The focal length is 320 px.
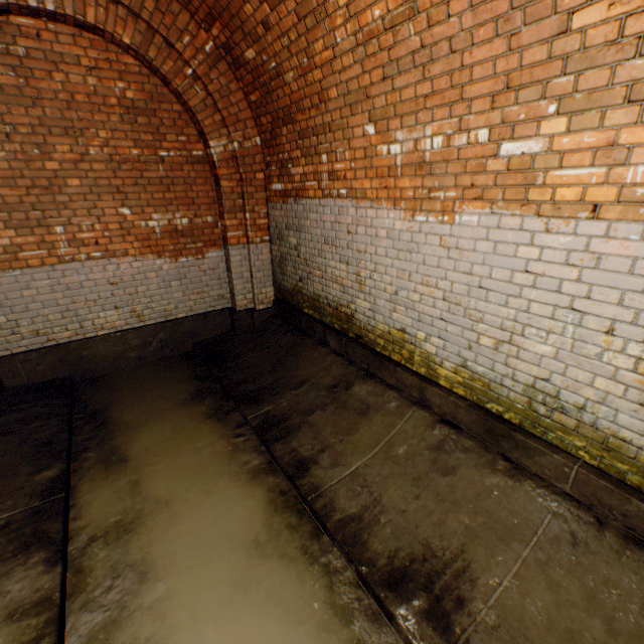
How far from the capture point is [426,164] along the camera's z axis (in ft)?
8.62

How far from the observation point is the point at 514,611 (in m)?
1.88

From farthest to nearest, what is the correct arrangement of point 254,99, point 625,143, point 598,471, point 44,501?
point 254,99
point 44,501
point 598,471
point 625,143

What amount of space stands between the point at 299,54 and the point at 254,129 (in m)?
1.55

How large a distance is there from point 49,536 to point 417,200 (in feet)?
12.9

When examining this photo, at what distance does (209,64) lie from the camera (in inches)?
159

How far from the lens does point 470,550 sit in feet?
7.15

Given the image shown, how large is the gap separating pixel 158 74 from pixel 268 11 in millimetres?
1826

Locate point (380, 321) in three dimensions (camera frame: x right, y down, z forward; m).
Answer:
(0.66, -0.01, 3.59)

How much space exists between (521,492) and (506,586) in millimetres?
604

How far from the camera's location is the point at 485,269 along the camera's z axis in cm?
246

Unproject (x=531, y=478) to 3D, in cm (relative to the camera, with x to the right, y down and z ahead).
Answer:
(154, 115, 237)

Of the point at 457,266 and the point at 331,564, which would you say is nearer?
the point at 331,564

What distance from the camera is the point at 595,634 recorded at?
174 centimetres

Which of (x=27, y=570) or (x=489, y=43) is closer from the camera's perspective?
(x=489, y=43)

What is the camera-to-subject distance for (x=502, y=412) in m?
2.64

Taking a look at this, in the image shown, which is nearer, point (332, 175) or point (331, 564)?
point (331, 564)

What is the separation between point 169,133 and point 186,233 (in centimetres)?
134

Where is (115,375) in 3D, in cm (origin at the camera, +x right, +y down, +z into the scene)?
(-304, 79, 473)

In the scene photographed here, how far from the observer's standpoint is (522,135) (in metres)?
2.02

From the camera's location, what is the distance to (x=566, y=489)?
226 centimetres

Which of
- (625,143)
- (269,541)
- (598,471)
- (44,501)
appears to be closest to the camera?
(625,143)

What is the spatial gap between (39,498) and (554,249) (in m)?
4.35
